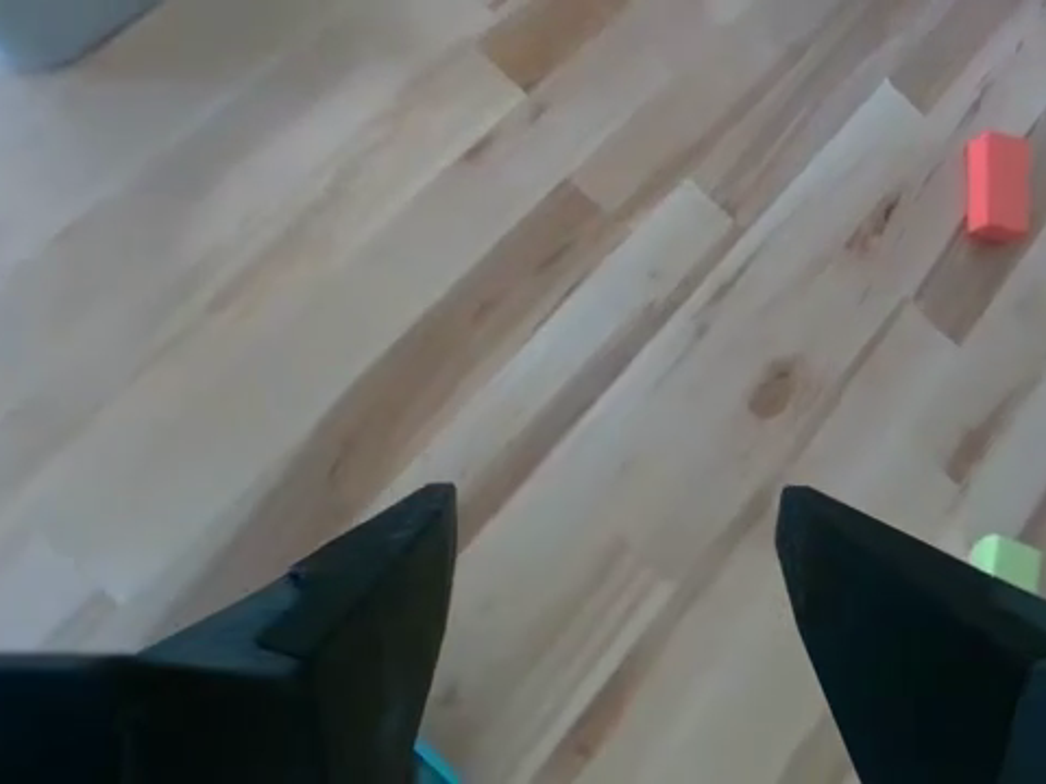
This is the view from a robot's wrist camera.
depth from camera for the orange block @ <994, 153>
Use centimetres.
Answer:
About 41cm.
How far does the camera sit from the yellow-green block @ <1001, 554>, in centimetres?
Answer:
About 36cm.
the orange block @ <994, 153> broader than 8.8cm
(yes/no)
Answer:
No.
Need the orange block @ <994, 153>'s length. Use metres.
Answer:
About 0.06m.
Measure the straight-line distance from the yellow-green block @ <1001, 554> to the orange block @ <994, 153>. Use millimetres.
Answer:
About 229mm.
